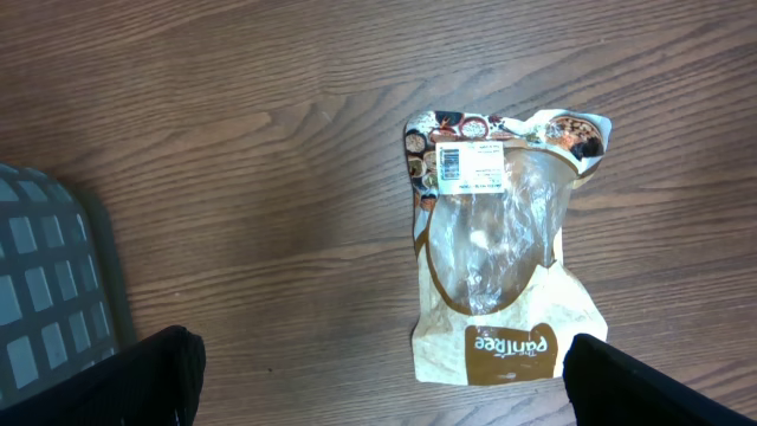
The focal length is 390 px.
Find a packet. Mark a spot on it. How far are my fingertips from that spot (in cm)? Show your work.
Where the fingertips would meet: pixel (374, 349), depth ≈ 9.5 cm
Packet: pixel (498, 167), depth ≈ 27.9 cm
Ahead = object depth - fingertip depth = 27.9 - 9.5 = 18.4 cm
Right of the fingertips ≈ 8.8 cm
Down from the fingertips ≈ -6.7 cm
Distance = sqrt(ahead^2 + right^2 + down^2) = sqrt(18.4^2 + 8.8^2 + (-6.7)^2) = 21.5 cm
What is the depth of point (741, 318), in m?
0.323
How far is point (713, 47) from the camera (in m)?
0.306
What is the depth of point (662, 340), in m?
0.326
